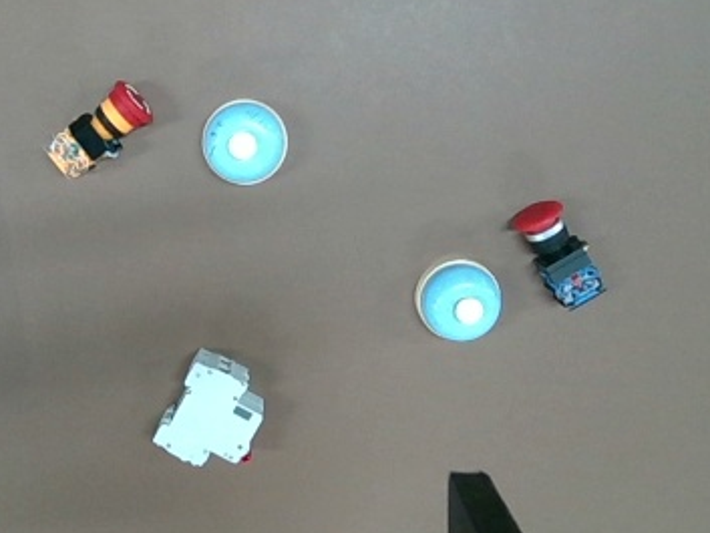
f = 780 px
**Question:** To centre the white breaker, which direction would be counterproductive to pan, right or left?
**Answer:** right

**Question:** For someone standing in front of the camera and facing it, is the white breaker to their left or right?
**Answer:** right

